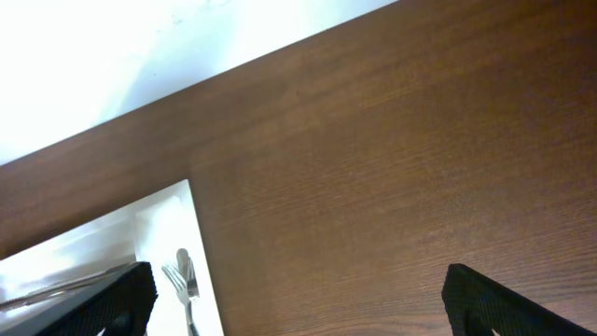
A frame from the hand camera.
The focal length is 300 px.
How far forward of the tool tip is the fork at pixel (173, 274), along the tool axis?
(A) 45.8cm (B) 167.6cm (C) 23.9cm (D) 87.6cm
C
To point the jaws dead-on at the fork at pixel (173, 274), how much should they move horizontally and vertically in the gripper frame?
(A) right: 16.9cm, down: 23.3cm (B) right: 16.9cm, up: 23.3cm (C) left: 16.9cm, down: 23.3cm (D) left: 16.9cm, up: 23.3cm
C
